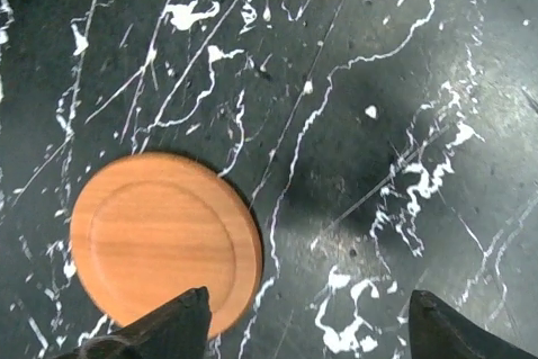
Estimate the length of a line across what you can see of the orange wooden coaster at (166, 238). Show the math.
True size ≈ 8.9 cm
Edge pixels: (71, 230), (261, 254)
Size in pixels = √((261 − 71)² + (254 − 230)²) = 192 px
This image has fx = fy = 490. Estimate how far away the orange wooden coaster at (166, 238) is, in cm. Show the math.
Distance = focal length × true size ÷ size in pixels = 490 × 8.9 ÷ 192 = 22.7 cm
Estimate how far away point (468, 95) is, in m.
0.185
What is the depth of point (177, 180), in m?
0.206
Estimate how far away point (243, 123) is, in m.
0.201
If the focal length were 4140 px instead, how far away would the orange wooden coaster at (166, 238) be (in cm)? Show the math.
Distance = focal length × true size ÷ size in pixels = 4140 × 8.9 ÷ 192 = 191.9 cm
